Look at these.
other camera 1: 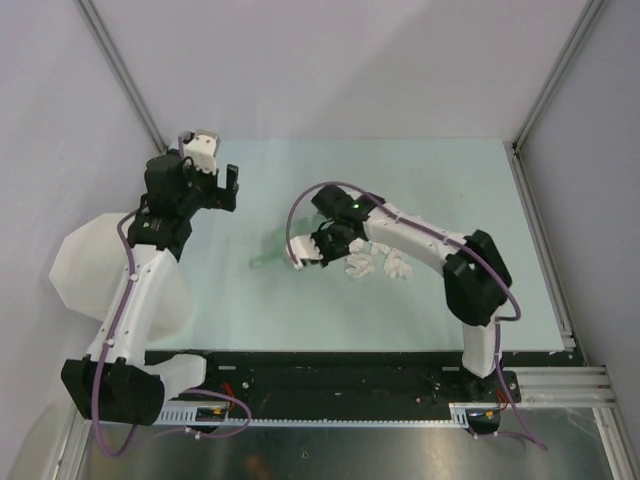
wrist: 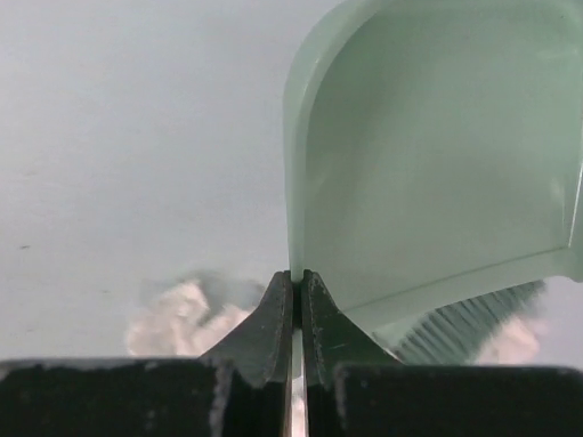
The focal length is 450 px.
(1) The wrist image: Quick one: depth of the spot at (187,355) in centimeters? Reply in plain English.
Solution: The spot at (187,355) sits about 26.0 centimeters away.
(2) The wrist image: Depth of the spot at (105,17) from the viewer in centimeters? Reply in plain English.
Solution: The depth is 20.1 centimeters.
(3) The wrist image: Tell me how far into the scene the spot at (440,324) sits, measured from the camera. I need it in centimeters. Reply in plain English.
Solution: Around 30.8 centimeters.
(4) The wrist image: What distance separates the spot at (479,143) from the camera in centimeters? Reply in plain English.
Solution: The camera is 18.6 centimeters from the spot at (479,143).
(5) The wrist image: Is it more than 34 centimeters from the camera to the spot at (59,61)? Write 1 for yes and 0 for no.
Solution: 0
